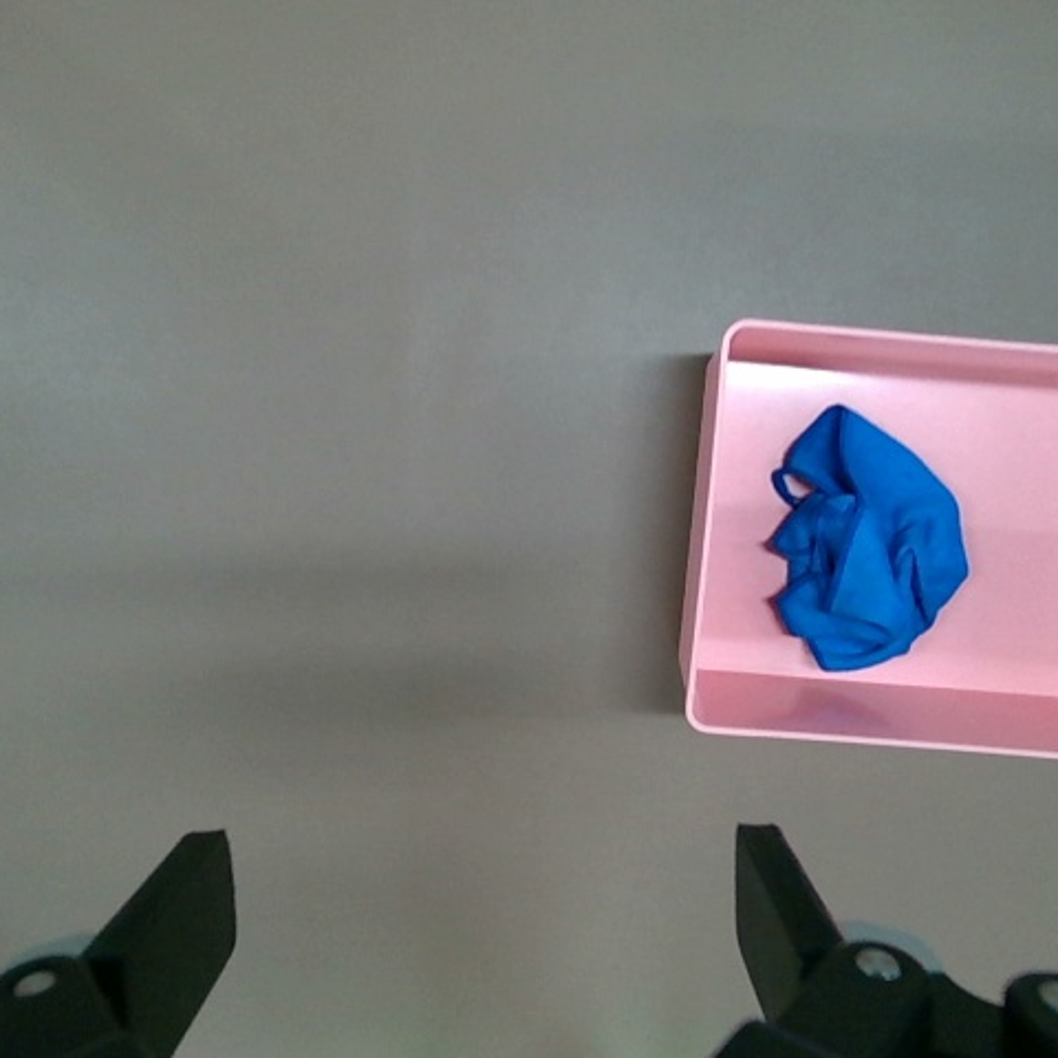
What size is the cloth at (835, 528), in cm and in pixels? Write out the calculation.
True size ≈ 14.6 cm
Edges: (778, 470), (930, 623)
Size in the image = √((930 − 778)² + (623 − 470)²) = 216 px
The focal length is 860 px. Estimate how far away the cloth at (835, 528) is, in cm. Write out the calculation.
Depth = focal length × true size / size in the image = 860 × 14.6 / 216 = 58.1 cm
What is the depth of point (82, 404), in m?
0.59
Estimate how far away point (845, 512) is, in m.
0.55
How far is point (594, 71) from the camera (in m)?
0.56
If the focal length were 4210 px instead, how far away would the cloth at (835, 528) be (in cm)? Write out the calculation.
Depth = focal length × true size / size in the image = 4210 × 14.6 / 216 = 284.6 cm
